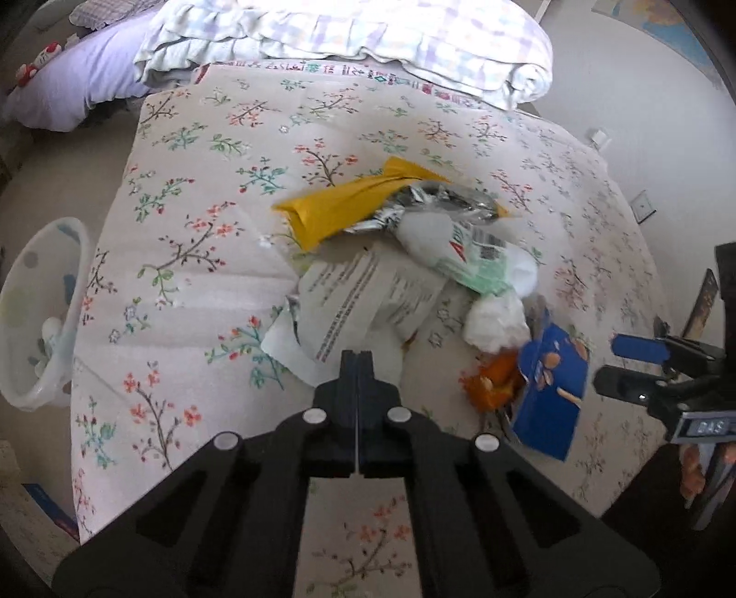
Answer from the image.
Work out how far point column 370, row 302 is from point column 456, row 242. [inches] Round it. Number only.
3
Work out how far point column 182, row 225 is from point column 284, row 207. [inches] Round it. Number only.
3
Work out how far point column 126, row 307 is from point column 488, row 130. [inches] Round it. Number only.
17
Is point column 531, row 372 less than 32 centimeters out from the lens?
Yes.
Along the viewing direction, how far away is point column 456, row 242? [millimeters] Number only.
172
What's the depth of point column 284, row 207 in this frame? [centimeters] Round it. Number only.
18
